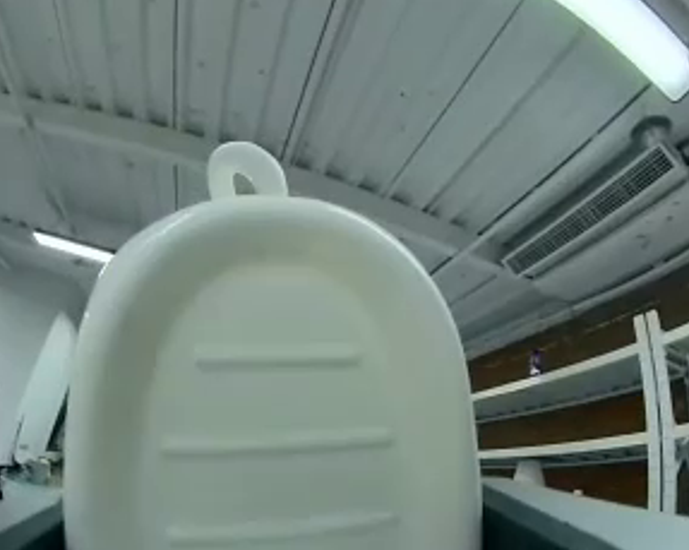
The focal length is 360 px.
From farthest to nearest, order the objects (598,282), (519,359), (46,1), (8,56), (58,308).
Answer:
(58,308), (519,359), (598,282), (8,56), (46,1)

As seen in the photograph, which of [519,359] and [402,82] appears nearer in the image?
[402,82]

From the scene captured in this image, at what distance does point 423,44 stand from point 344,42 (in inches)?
13.91

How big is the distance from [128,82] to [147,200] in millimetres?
1083

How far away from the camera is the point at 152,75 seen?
169.6 centimetres

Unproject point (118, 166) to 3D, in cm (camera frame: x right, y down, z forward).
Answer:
(-161.6, -83.3, 229.2)

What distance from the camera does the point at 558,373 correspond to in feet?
6.247

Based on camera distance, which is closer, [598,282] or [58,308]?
[598,282]

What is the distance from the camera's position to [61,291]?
3660 millimetres

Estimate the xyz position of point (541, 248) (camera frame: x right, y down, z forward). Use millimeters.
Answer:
(1227, -175, 2201)

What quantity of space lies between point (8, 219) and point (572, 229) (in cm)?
502.1

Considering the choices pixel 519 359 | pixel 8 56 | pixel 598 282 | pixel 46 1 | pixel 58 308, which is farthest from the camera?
pixel 58 308

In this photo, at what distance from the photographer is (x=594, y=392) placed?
6.972 feet

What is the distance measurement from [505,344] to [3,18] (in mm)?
4376

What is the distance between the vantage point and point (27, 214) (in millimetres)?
2829

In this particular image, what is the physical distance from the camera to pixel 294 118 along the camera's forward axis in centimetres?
193.7

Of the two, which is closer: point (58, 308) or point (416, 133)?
point (416, 133)

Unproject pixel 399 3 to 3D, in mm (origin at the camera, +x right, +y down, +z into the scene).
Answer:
(269, -1139, 1371)

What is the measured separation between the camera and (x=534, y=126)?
1785 mm

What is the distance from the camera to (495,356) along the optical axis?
333.0cm

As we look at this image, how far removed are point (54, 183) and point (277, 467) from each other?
344.4 cm

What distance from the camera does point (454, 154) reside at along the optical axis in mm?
2026

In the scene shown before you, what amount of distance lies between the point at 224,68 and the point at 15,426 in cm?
434.0
